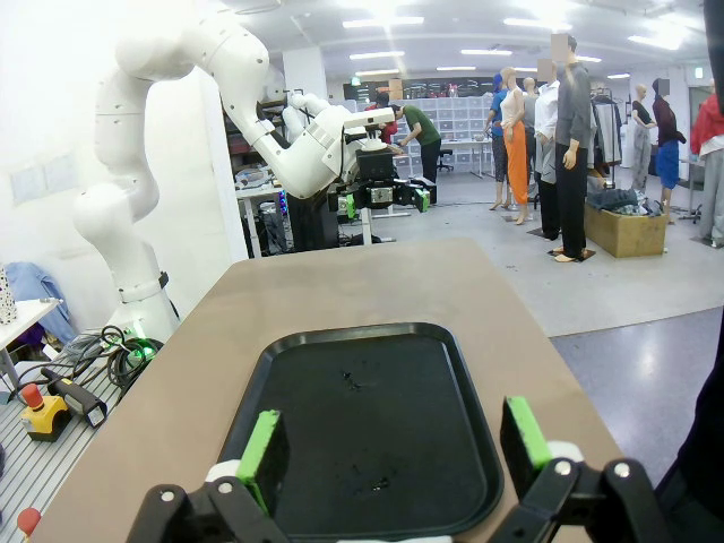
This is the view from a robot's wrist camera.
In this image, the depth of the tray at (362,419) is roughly 0.41 metres.
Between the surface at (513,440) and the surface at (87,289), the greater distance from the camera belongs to the surface at (87,289).
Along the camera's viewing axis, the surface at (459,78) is 5.37 metres out.
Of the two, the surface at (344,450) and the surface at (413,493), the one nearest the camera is the surface at (413,493).
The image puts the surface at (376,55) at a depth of 5.39 metres.
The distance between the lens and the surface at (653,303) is 2.26 metres.
